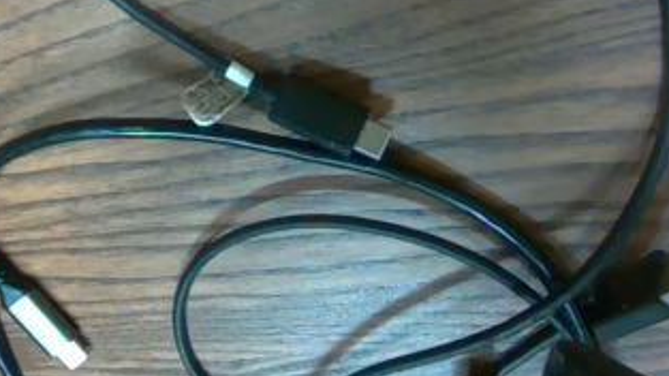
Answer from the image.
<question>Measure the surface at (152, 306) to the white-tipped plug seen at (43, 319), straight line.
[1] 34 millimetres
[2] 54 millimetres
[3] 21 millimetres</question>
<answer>1</answer>
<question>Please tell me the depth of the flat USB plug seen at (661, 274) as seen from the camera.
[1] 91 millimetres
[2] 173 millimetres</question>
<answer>2</answer>
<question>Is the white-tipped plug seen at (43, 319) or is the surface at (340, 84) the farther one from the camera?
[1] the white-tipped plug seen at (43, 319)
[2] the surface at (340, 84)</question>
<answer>1</answer>
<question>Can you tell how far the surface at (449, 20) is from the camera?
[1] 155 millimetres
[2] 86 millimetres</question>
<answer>1</answer>
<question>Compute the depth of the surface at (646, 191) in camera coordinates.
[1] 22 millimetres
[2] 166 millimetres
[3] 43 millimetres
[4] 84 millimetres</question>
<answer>2</answer>
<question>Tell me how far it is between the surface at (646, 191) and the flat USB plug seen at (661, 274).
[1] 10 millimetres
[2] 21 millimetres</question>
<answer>2</answer>
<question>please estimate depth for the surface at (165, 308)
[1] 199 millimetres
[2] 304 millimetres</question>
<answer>1</answer>
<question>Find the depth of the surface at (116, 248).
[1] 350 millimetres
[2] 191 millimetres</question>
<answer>2</answer>
